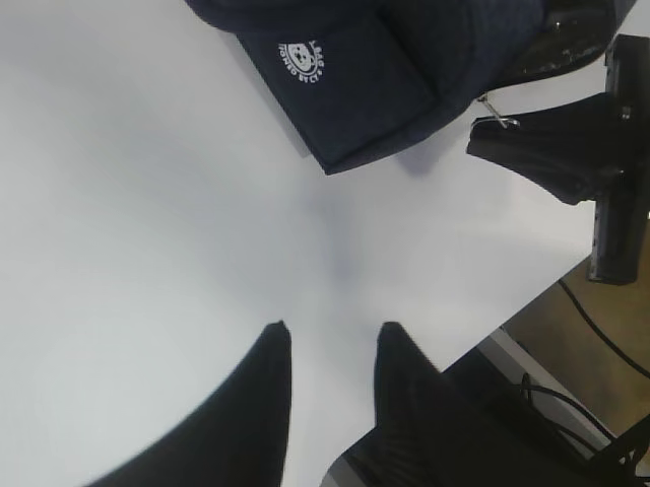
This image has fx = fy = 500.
With respect to the fingers, the white logo is located on the left.
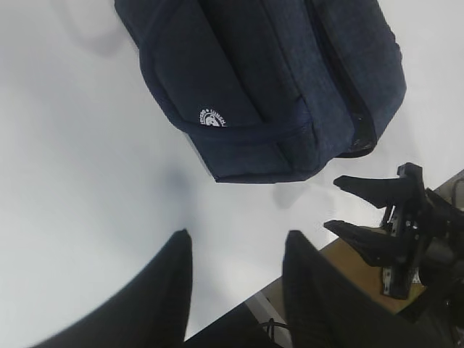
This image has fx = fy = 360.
With respect to the fingers, the bag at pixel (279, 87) is located on the right.
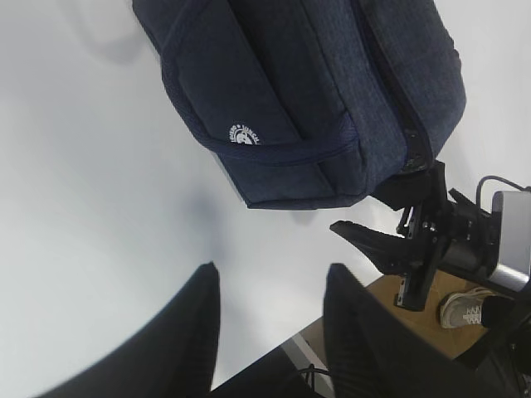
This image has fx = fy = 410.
With respect to the fingers, the bag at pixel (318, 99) is located on the right.
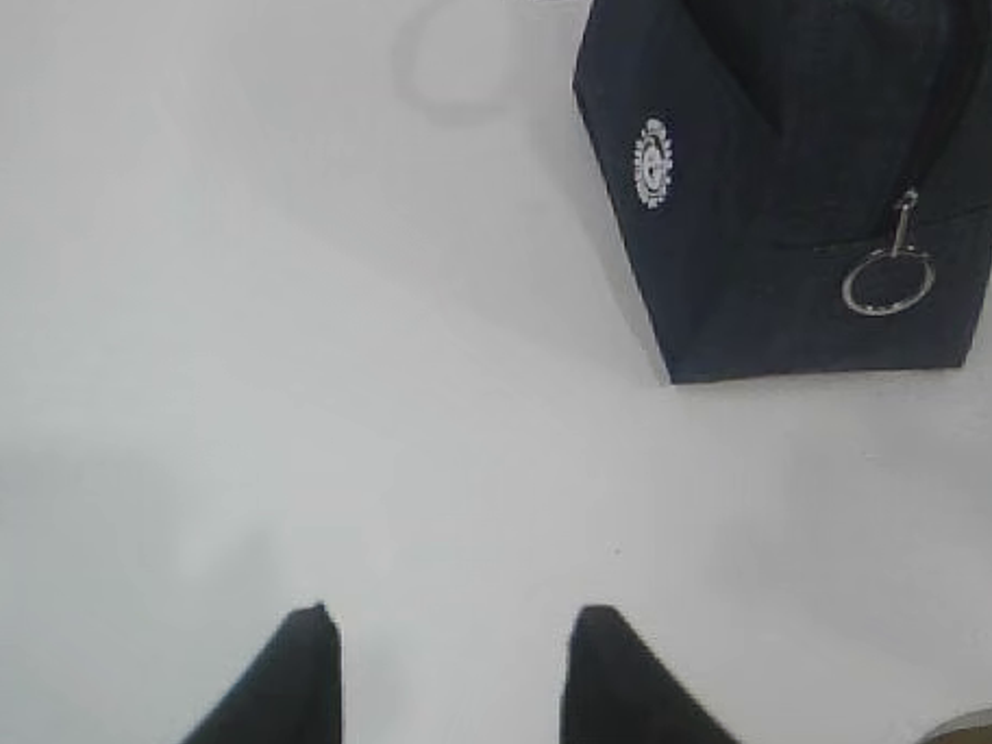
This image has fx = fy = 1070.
With respect to the fingers, the white logo is located on the right.
